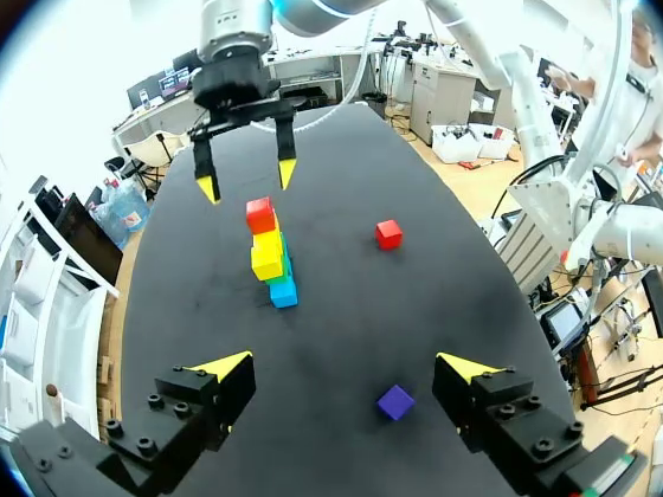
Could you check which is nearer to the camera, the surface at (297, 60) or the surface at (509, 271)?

surface at (509, 271)

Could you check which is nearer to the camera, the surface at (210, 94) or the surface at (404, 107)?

surface at (210, 94)

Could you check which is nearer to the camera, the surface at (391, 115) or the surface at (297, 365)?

surface at (297, 365)

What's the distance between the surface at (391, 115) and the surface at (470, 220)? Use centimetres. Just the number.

251.8

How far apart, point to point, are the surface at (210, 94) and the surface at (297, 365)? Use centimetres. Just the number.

32.2

